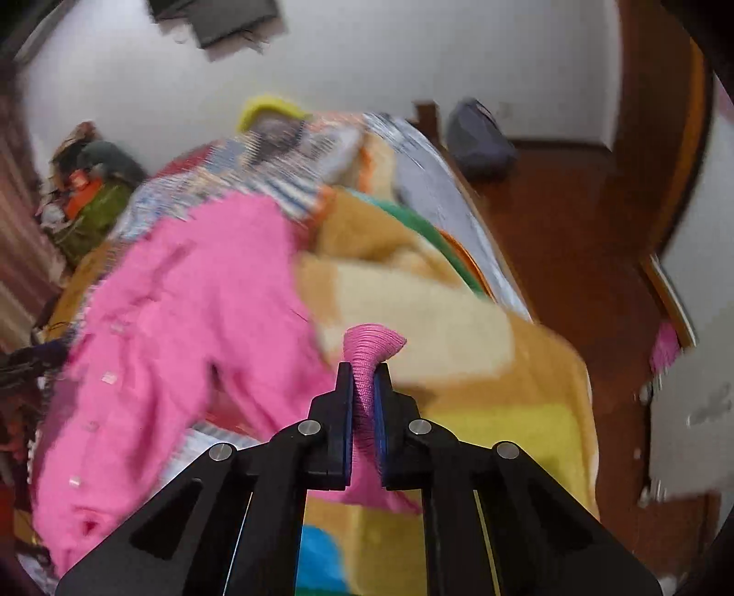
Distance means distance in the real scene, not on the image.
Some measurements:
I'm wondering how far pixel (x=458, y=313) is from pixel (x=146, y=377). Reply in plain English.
Straight line: 0.264 meters.
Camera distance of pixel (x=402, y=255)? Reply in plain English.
0.243 meters from the camera.
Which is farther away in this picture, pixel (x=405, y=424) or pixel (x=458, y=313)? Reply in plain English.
Pixel (x=458, y=313) is the farther one.
